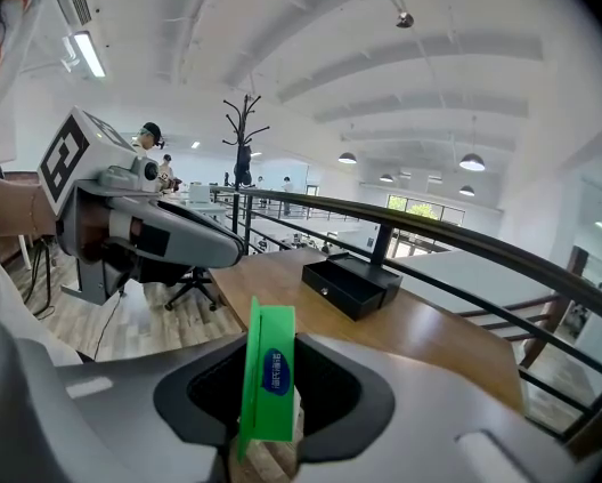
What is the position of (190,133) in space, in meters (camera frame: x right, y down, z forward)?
(-2.346, -2.442, 3.016)

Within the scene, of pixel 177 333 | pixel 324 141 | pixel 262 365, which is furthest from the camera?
pixel 324 141

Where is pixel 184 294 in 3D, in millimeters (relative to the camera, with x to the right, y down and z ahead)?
(-1130, 507, 1406)

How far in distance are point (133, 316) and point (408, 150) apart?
269.83 inches

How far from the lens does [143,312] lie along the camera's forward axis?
1.035 meters

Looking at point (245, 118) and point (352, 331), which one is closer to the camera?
point (352, 331)

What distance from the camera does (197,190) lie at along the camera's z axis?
2204 millimetres

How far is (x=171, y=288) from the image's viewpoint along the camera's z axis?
1442mm

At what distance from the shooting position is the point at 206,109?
2.967 meters

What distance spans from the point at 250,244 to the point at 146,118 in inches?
145.81

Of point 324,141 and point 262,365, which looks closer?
point 262,365

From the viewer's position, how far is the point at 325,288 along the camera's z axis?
1.618 ft

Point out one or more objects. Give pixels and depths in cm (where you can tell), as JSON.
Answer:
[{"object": "coat stand", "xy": [244, 134]}, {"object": "small green package", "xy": [269, 368], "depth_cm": 7.3}]

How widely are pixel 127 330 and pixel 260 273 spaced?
1.277 metres

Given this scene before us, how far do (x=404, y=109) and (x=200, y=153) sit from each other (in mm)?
5047

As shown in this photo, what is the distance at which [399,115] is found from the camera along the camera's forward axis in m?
3.519

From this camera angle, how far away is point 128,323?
0.869 metres

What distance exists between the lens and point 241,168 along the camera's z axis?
116.8 centimetres
